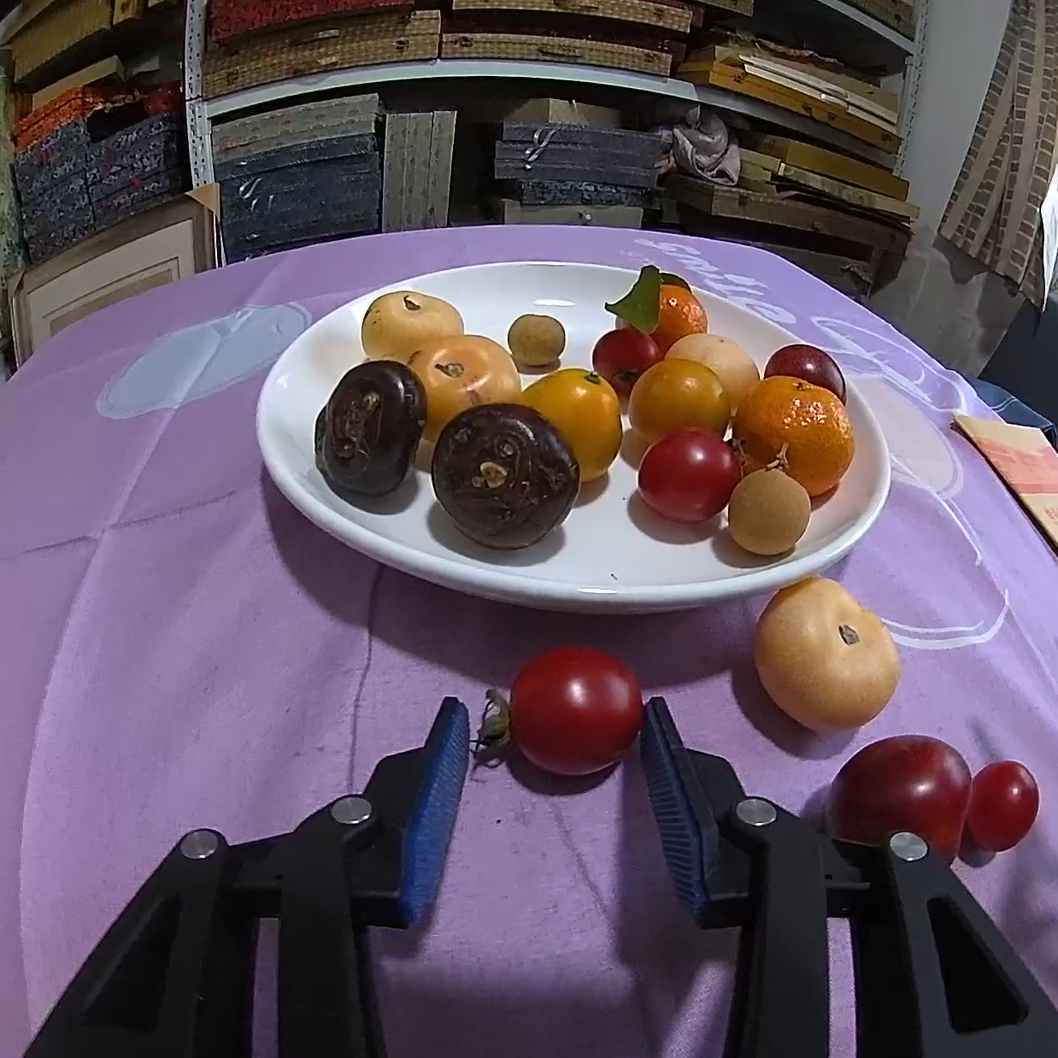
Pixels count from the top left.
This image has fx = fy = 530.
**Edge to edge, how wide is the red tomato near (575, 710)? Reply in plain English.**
1.2 inches, roughly.

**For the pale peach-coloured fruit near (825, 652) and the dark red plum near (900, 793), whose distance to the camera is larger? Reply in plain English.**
the pale peach-coloured fruit

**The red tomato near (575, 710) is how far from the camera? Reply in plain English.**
It's roughly 4.3 inches from the lens.

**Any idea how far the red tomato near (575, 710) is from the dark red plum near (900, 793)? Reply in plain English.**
Around 3.1 inches.

